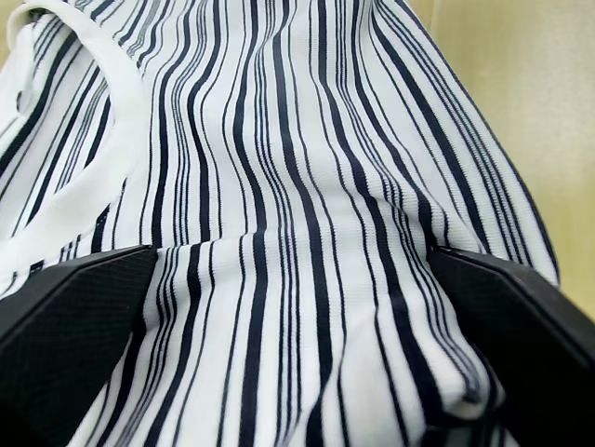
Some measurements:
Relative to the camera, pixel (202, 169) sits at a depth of 11.0 cm.
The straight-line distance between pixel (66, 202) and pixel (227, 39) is 10.1 cm.
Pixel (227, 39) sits 13.3 cm from the camera.
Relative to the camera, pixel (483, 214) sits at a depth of 8.7 cm.
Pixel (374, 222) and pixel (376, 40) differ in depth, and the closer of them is pixel (374, 222).
